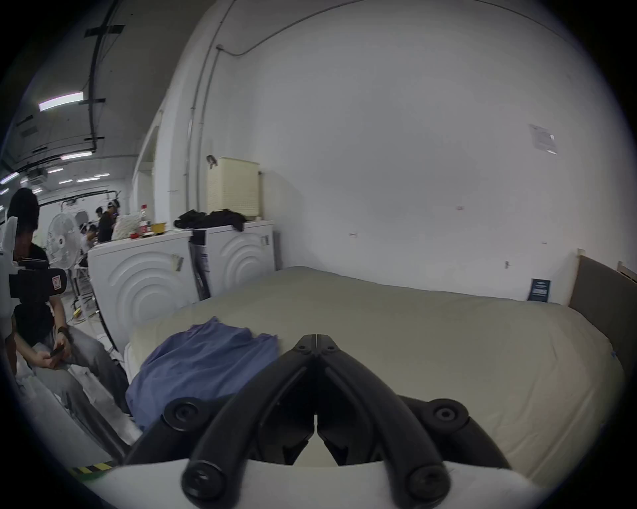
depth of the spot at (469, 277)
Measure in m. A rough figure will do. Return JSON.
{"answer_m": 0.8}
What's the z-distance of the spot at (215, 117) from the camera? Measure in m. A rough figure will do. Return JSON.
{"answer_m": 1.5}
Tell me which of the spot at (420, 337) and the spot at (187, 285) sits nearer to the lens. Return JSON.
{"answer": "spot at (420, 337)"}
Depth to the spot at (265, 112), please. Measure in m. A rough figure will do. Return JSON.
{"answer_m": 1.4}
